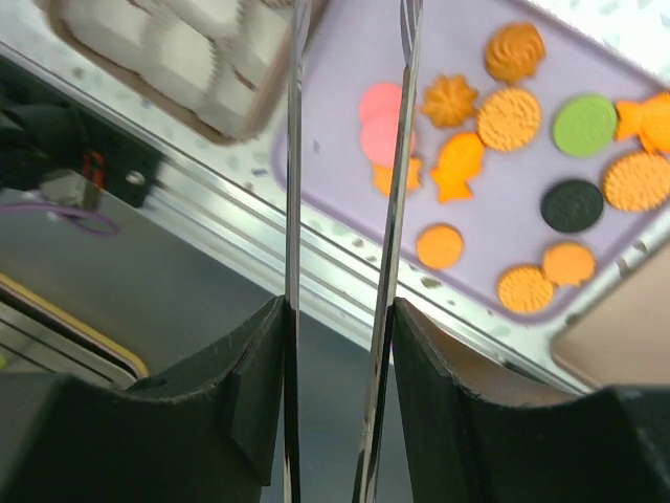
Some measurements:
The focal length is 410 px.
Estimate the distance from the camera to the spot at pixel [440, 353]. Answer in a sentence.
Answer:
The camera's distance to the spot at pixel [440, 353] comes out to 9.2 cm.
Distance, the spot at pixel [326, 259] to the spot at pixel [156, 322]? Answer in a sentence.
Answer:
Taking depth into account, the spot at pixel [326, 259] and the spot at pixel [156, 322] are 24.2 cm apart.
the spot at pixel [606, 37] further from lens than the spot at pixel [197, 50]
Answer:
No.
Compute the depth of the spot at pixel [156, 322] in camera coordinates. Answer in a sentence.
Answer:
The camera's distance to the spot at pixel [156, 322] comes out to 50.6 cm.
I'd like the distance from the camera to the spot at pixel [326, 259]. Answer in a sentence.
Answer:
From the viewpoint of this photo, the spot at pixel [326, 259] is 42.1 cm away.
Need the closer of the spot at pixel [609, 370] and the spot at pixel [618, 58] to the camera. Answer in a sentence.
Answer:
Looking at the spot at pixel [609, 370] and the spot at pixel [618, 58], what sits nearer the lens is the spot at pixel [618, 58].
